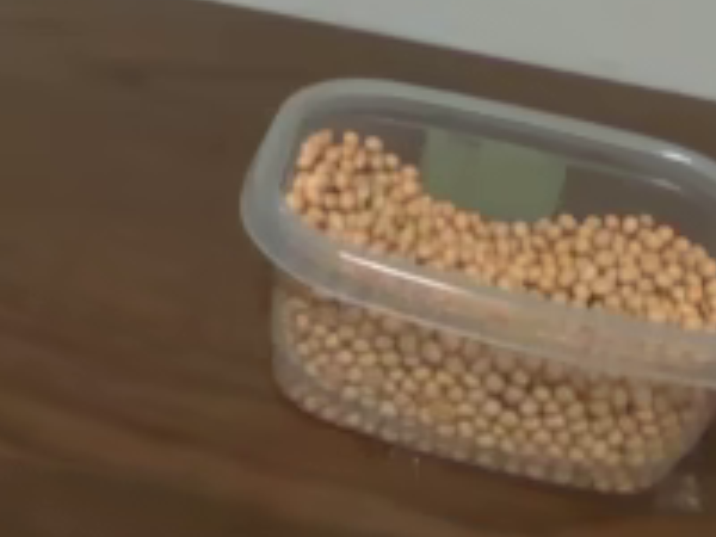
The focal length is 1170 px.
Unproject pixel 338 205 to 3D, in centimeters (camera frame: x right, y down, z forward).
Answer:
(-0.7, -1.9, 35.1)

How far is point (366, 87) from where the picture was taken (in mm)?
386

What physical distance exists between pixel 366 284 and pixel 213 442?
0.072 m

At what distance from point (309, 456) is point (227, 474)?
0.085 feet

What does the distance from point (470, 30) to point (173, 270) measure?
286 mm

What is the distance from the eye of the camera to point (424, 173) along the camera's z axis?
0.396 meters

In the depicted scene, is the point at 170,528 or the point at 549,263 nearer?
the point at 170,528

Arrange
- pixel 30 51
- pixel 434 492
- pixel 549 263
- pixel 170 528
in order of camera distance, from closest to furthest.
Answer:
1. pixel 170 528
2. pixel 434 492
3. pixel 549 263
4. pixel 30 51

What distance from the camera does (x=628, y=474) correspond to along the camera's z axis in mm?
349

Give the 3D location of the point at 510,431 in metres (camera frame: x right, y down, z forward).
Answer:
(0.042, 0.045, 0.340)

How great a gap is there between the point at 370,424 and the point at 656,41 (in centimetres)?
35.6

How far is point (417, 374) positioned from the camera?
331 mm

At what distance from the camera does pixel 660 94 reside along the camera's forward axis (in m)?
0.630

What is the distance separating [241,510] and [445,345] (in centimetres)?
7.1

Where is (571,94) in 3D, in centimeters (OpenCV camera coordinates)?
(10.7, -9.0, 60.9)

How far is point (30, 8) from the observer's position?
0.554 m

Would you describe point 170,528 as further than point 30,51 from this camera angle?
No

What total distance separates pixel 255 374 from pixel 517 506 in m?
0.087

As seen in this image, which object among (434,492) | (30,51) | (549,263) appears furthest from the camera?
(30,51)

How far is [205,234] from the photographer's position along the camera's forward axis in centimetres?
42.1

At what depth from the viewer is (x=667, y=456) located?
1.128 feet

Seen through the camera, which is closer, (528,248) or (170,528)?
(170,528)

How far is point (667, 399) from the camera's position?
1.065 feet
